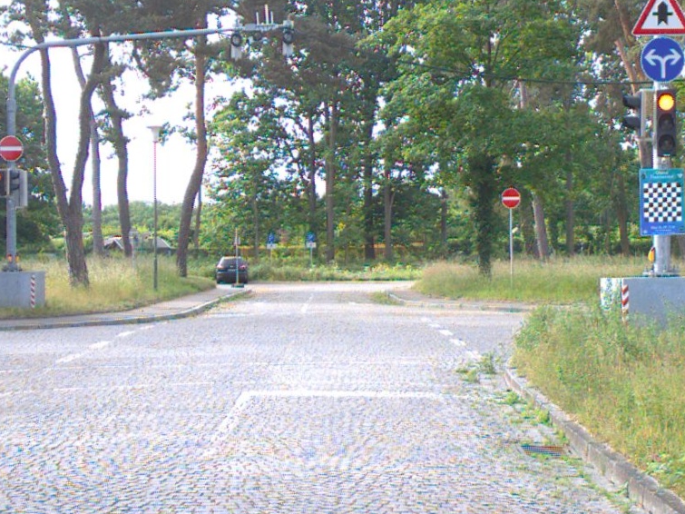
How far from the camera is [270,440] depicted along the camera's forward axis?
1200 centimetres

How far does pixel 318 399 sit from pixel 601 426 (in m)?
3.83

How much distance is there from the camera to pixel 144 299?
44437 millimetres

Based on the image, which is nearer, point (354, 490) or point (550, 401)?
point (354, 490)

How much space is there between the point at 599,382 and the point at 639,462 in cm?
407

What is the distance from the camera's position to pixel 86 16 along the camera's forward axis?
3878 centimetres

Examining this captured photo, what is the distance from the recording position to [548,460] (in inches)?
459

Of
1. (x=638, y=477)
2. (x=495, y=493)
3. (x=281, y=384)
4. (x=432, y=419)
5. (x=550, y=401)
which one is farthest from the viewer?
(x=281, y=384)

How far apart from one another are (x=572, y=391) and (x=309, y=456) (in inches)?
159

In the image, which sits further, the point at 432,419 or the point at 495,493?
the point at 432,419

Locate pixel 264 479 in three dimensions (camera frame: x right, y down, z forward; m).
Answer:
(-0.53, 1.44, 9.94)

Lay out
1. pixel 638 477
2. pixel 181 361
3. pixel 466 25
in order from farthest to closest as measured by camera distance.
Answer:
pixel 466 25 > pixel 181 361 > pixel 638 477

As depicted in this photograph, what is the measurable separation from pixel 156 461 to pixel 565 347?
6.31 metres

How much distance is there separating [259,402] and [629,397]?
13.0 feet

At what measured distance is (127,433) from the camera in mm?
12658

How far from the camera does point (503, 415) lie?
1429 cm

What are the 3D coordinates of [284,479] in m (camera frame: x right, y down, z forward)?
(-0.39, 1.44, 9.96)

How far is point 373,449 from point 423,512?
259 centimetres

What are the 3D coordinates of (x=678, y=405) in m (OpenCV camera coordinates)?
(2.66, 1.12, 11.53)

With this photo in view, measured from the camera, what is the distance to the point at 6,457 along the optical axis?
11.6 meters

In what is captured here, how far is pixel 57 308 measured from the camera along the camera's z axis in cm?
3771

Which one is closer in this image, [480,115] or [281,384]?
[281,384]

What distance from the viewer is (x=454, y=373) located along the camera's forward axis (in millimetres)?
19054
